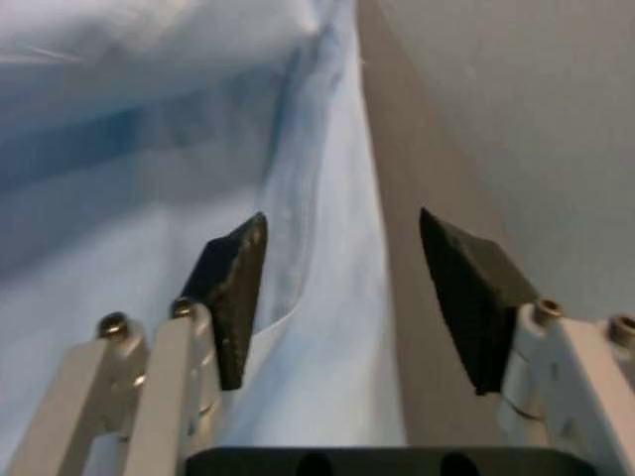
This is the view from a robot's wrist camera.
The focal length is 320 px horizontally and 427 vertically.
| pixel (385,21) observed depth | 520 millimetres |
